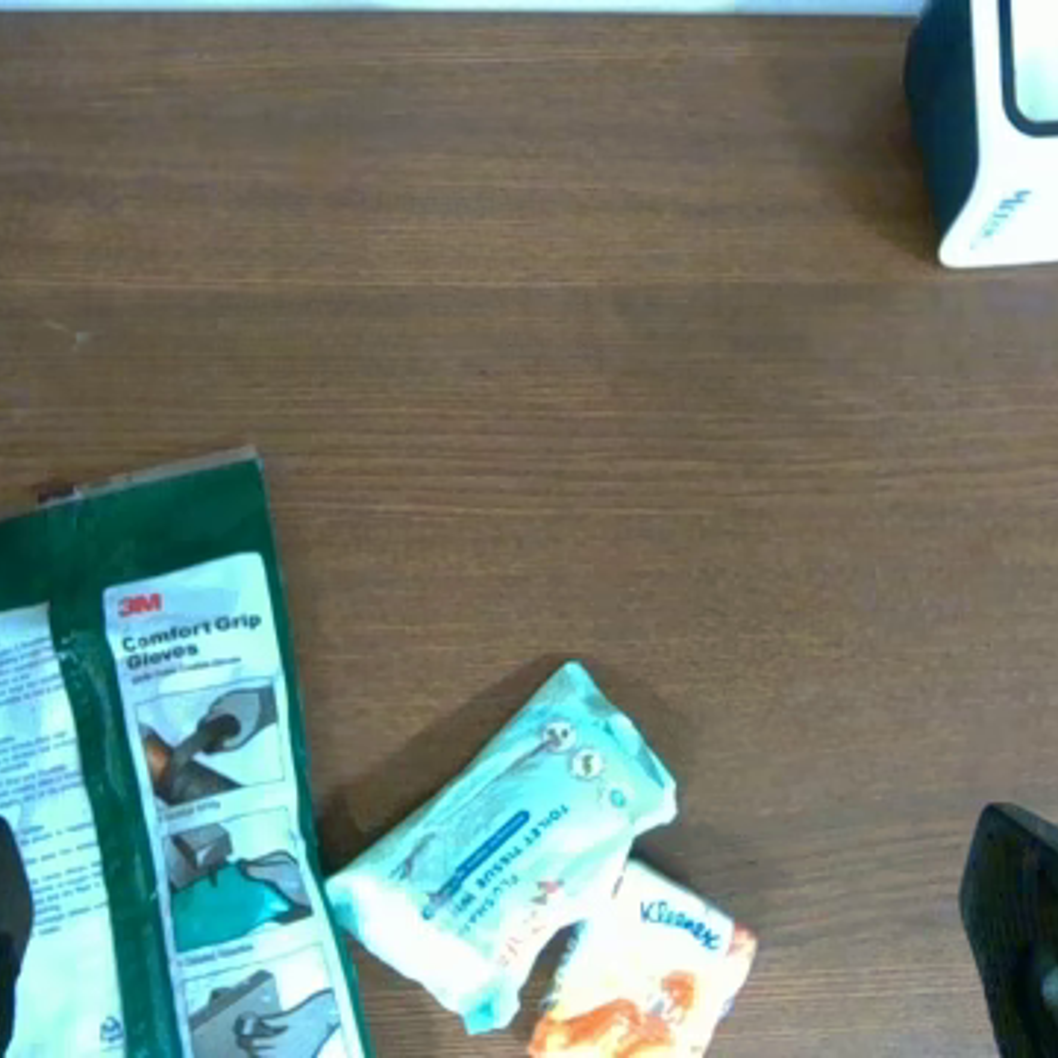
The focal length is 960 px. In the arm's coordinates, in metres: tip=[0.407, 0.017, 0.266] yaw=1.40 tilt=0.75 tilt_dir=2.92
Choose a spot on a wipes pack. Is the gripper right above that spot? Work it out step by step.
Wipes pack: at (495, 865)
Spot straight below the gripper: (466, 830)
Offset right in the image ≈ 0.010 m
Offset up in the image ≈ -0.011 m
Image right, in the arm's axes = (cos(yaw), sin(yaw)) = (cos(1.40), sin(1.40)) = (0.170, 0.985)
Image up, in the arm's axes = (-sin(yaw), cos(yaw)) = (-0.985, 0.170)
Move = offset right * image right + offset up * image up = 0.010 * (0.170, 0.985) + (-0.011) * (-0.985, 0.170) = (0.013, 0.008) m
New position = tip + move = (0.407, 0.017) + (0.013, 0.008) = (0.420, 0.025) m
Length of the move = sqrt(0.013^2 + 0.008^2) = 0.015 m
Lined up (within 0.02 m)? 0.015 < 0.02, so yes
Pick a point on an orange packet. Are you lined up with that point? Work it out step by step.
Orange packet: at (659, 956)
Spot straight below the gripper: (466, 830)
Offset right in the image ≈ 0.067 m
Offset up in the image ≈ -0.042 m
Image right, in the arm's axes = (cos(yaw), sin(yaw)) = (cos(1.40), sin(1.40)) = (0.170, 0.985)
Image up, in the arm's axes = (-sin(yaw), cos(yaw)) = (-0.985, 0.170)
Move = offset right * image right + offset up * image up = 0.067 * (0.170, 0.985) + (-0.042) * (-0.985, 0.170) = (0.053, 0.059) m
New position = tip + move = (0.407, 0.017) + (0.053, 0.059) = (0.460, 0.076) m
Length of the move = sqrt(0.053^2 + 0.059^2) = 0.079 m
Lined up (within 0.02 m)? 0.079 >= 0.02, so no
